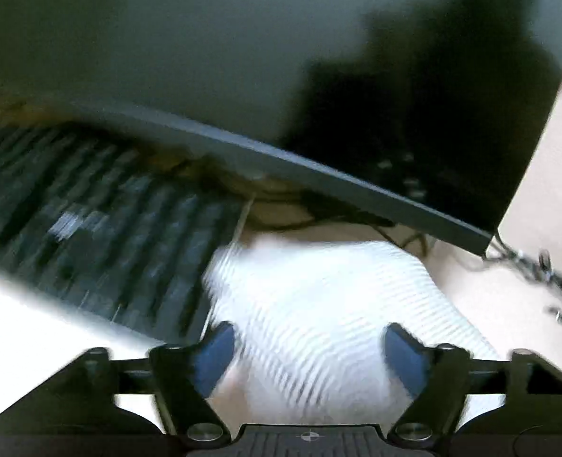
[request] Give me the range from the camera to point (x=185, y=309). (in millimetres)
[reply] roughly 187 millimetres
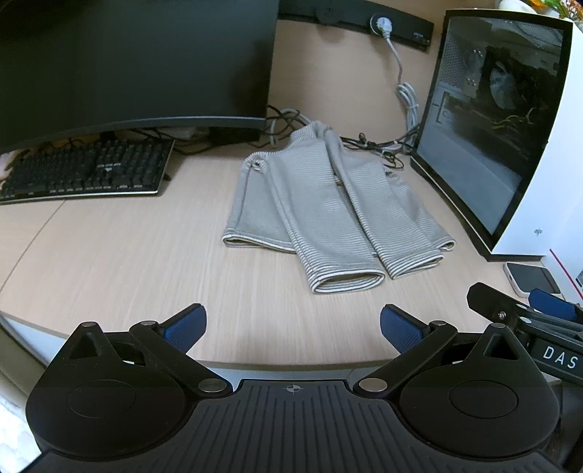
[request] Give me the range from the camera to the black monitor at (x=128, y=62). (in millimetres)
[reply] roughly 319 millimetres
